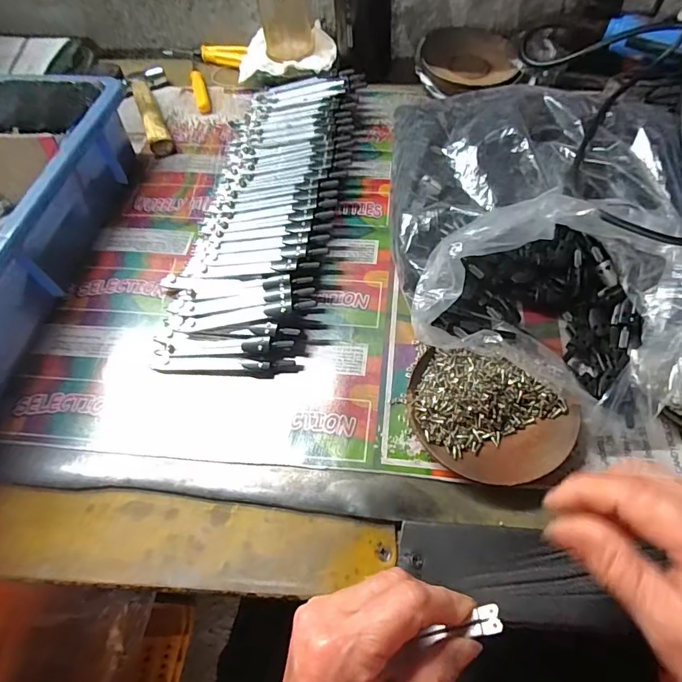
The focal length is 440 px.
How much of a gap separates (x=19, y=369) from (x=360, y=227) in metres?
0.309

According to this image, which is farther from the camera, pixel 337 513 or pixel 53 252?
pixel 53 252

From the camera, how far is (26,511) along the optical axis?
309 millimetres

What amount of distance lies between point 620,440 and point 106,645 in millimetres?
648

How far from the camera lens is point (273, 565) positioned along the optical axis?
27.5cm

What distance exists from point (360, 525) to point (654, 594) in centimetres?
16.2

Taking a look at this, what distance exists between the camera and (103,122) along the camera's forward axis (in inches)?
16.57

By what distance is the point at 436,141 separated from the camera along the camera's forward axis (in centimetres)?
40.2

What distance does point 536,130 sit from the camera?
39.7cm

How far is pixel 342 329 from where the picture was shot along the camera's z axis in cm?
36.9

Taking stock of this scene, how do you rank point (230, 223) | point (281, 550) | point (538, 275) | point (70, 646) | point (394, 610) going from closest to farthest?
point (394, 610) → point (281, 550) → point (538, 275) → point (230, 223) → point (70, 646)

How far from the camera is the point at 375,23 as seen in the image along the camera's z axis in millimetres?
505

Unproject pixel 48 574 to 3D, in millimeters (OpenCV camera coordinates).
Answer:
(-182, 146, 286)

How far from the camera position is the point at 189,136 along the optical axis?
518mm

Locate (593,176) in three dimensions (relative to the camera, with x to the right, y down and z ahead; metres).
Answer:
(0.208, -0.135, 0.355)

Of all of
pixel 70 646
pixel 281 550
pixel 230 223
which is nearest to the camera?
pixel 281 550

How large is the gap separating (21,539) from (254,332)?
0.201 m

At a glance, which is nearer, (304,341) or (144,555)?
(144,555)

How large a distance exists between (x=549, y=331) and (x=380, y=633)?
0.260 meters

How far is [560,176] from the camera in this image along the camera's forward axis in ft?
1.157

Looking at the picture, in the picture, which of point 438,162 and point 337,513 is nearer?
point 337,513

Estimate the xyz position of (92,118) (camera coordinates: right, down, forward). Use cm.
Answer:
(-21.7, -19.5, 40.6)

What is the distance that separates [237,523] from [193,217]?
11.63 inches
